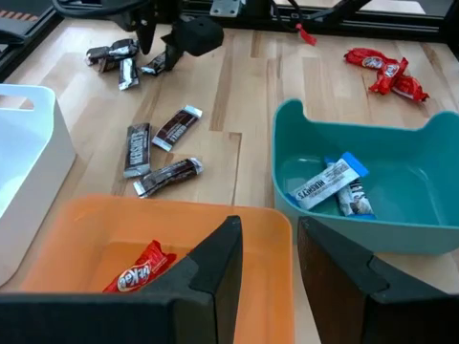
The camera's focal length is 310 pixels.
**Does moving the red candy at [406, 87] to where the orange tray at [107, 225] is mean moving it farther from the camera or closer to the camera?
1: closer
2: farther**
1

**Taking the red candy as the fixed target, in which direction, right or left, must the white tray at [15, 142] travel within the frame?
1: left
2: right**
2

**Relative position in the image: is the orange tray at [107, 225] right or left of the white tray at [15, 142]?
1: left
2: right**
2

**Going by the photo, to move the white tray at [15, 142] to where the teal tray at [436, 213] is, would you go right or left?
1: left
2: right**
2

